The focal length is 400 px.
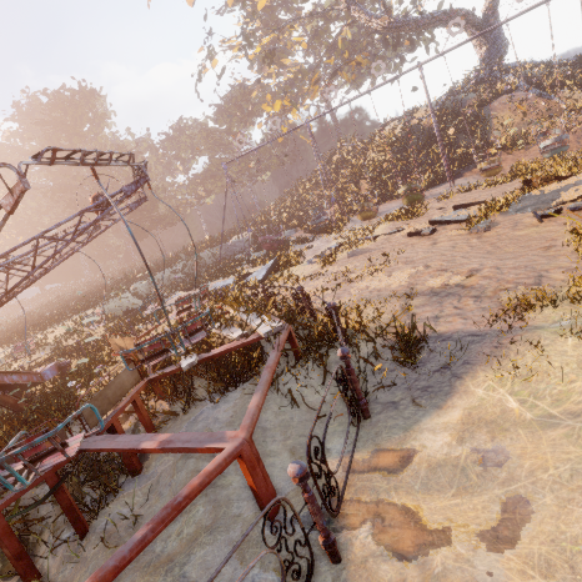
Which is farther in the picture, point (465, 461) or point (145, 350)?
point (145, 350)

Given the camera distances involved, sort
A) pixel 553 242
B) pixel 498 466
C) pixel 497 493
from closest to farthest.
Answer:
pixel 497 493 → pixel 498 466 → pixel 553 242

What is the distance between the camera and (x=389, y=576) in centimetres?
311

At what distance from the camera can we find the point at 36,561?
193 inches

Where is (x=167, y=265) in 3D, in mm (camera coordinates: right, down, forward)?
(-10240, -2071, 32067)

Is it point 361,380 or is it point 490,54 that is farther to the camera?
point 490,54

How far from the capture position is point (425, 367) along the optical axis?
5.37m

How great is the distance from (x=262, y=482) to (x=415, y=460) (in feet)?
5.14

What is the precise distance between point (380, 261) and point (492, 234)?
3.07 m

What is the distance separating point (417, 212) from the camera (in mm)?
17667

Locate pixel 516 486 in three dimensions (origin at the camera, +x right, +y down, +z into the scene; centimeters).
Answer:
(185, 164, 351)

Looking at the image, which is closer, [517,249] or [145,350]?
[145,350]

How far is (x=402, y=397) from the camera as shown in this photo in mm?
5240

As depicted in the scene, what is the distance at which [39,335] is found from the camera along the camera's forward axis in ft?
68.9

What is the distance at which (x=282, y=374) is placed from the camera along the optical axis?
21.3ft

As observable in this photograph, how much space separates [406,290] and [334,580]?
605 centimetres

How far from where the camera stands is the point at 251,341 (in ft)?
22.1

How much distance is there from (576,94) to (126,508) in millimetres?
29483

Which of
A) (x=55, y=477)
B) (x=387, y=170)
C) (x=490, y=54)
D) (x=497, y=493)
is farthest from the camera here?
(x=490, y=54)

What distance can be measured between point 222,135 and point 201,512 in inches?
2388

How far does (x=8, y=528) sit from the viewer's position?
4.25 metres

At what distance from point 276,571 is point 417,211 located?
16157 millimetres

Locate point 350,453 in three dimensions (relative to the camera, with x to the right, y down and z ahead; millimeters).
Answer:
(652, 1864, 4596)
